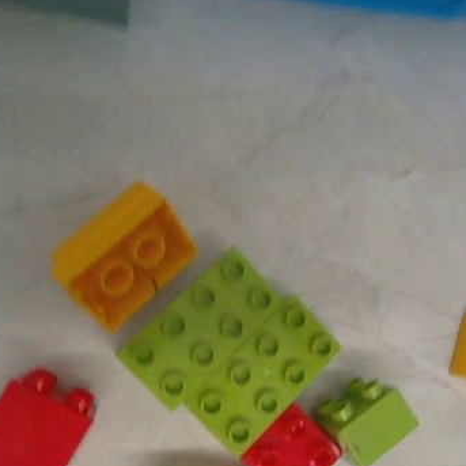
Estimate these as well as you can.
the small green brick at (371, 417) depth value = 21.4 cm.
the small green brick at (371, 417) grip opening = 3.2 cm.
